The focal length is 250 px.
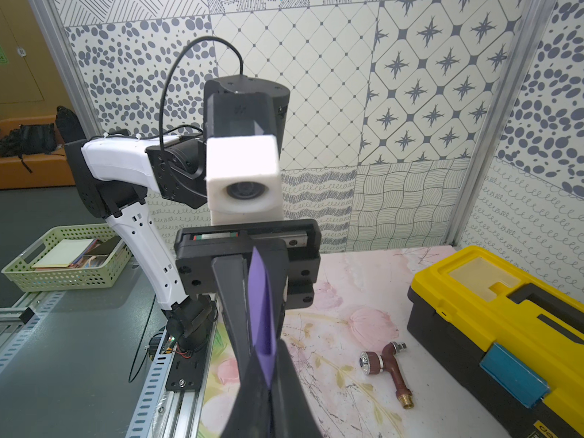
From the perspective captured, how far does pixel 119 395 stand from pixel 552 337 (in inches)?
29.09

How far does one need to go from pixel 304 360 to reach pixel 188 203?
43.5cm

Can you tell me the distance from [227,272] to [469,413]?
0.56 meters

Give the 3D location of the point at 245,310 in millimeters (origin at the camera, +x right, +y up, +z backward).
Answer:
(-26, -47, -135)

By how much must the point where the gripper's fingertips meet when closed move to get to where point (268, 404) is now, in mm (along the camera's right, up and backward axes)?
(3, 2, 29)

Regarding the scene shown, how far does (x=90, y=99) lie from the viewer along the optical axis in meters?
0.55

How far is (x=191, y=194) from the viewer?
24.5cm

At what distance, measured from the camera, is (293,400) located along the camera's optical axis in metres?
0.07

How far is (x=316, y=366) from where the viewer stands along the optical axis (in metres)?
0.53

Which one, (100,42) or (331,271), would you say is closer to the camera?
(100,42)

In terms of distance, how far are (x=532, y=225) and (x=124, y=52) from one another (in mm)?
1007

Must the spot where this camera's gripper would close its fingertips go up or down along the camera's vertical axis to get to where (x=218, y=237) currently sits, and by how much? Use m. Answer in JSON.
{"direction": "up", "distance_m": 0.038}

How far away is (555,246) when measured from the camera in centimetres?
58.4

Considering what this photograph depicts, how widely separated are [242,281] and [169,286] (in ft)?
1.28

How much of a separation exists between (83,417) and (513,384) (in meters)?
0.73

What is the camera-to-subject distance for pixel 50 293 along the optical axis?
64.8 centimetres

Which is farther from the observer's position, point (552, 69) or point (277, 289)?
point (552, 69)

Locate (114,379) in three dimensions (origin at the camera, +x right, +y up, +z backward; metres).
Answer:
(-0.374, -0.315, -0.485)

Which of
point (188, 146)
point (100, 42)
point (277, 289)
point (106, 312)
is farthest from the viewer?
point (106, 312)

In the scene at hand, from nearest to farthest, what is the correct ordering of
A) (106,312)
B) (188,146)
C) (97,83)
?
(188,146), (97,83), (106,312)

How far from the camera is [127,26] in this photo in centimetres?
48.8

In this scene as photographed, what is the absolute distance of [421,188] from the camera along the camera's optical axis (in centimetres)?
77.4

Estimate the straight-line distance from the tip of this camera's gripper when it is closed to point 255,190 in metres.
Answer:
0.06

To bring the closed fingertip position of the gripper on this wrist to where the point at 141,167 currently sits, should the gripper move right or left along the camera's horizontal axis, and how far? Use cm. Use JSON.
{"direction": "left", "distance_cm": 18.0}

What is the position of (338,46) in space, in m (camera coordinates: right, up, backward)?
(0.101, 0.362, -0.557)

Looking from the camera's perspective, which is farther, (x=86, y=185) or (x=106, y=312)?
(x=106, y=312)

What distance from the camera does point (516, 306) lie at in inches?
17.24
